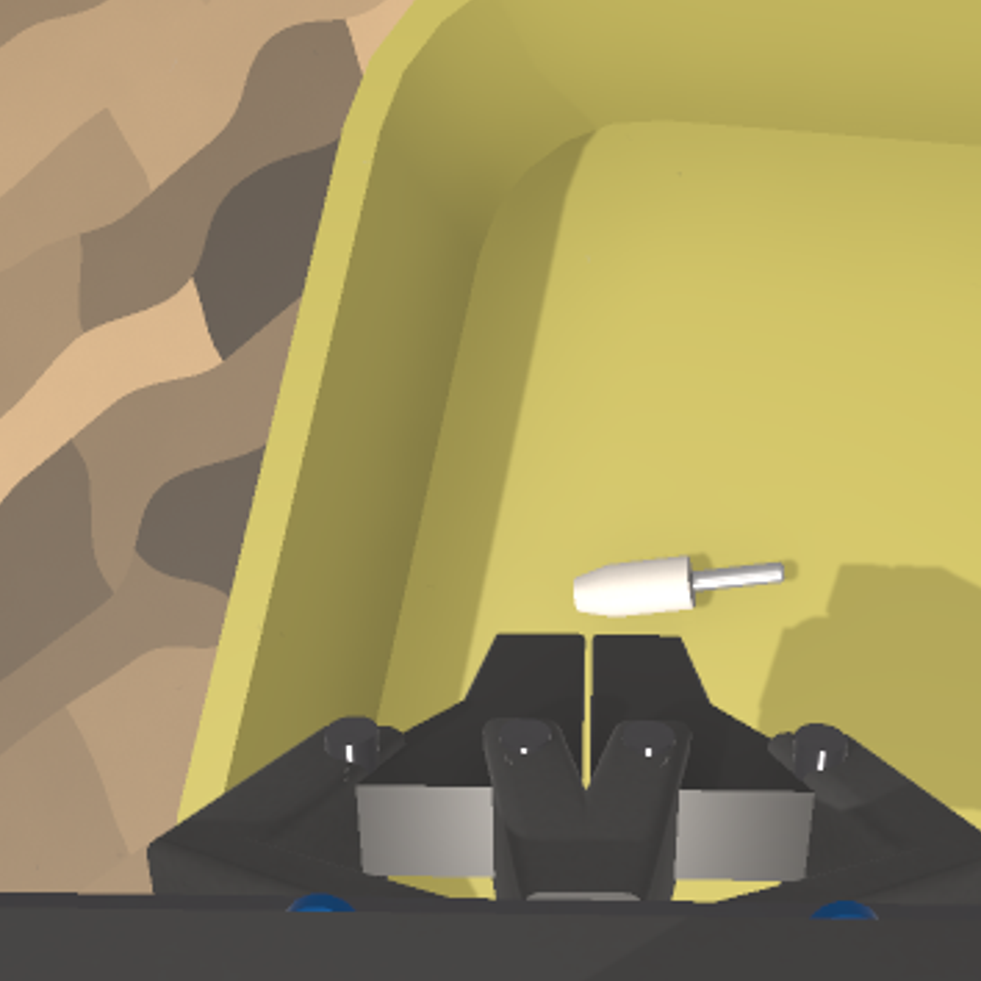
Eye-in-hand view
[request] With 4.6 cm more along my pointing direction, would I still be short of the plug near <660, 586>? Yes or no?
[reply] yes
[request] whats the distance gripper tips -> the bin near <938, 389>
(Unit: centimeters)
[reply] 12.0 cm
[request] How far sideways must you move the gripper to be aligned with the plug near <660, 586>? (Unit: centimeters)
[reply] right by 1.3 cm
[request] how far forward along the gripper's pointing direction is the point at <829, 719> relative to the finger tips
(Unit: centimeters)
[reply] 6.9 cm
